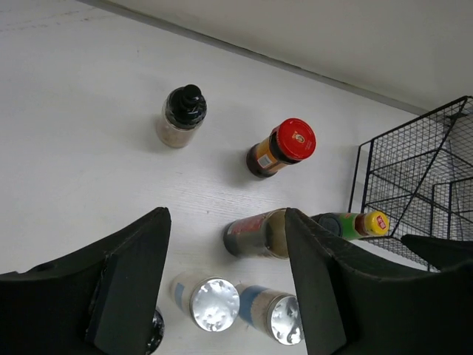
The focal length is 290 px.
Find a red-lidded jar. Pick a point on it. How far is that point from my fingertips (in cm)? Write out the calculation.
Where the fingertips would meet: pixel (227, 213), depth ≈ 14.9 cm
Red-lidded jar: pixel (291, 142), depth ≈ 42.7 cm
Forward = object depth − fingertip depth = 42.7 − 14.9 = 27.8 cm
Right of the fingertips ≈ 8.4 cm
Down from the fingertips ≈ -7.4 cm
Total distance = √(forward² + right² + down²) = √(27.8² + 8.4² + (-7.4)²) = 30.0 cm
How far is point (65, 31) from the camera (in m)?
0.48
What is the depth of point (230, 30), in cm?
56.9
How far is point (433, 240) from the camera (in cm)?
25.5
